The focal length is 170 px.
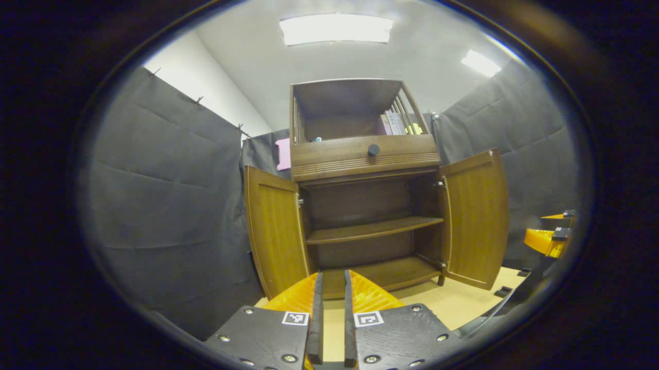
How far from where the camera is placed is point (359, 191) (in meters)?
0.82

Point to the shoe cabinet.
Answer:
[360,205]

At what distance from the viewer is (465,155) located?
864 millimetres

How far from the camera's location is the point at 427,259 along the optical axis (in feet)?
2.09
